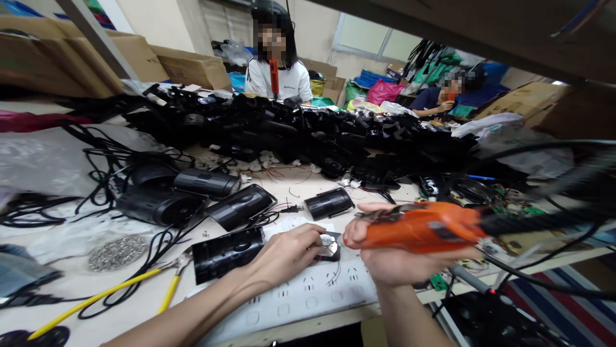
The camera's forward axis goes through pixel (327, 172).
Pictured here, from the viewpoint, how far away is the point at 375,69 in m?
2.504

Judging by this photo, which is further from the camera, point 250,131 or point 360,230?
point 250,131

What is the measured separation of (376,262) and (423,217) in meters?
0.105

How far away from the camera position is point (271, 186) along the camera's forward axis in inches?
17.34

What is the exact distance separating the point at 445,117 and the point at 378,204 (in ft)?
4.969

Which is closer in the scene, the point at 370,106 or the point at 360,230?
the point at 360,230

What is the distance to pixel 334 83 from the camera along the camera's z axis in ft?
7.816

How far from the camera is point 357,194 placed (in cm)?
48.0

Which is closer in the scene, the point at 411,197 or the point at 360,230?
the point at 360,230

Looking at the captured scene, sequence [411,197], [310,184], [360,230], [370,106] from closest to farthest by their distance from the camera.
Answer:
[360,230]
[310,184]
[411,197]
[370,106]

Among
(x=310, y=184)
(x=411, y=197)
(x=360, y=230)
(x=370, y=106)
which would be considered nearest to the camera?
(x=360, y=230)

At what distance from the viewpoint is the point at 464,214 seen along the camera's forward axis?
102 millimetres

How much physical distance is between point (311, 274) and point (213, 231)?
230 mm

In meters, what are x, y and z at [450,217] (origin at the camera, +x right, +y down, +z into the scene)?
(0.082, 0.040, 0.102)

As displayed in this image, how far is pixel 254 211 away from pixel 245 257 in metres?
0.113

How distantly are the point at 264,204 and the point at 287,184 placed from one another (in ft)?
0.418

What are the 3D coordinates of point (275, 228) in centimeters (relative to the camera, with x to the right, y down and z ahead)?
(-12.0, 17.0, 35.0)

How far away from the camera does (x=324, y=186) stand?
0.476 m

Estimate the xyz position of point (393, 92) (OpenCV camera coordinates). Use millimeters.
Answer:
(893, -1439, 2082)

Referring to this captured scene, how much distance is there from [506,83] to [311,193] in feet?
13.202

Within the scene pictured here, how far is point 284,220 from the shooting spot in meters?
0.368

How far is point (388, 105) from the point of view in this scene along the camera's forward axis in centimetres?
123.6

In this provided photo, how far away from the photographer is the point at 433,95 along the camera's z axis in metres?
1.283
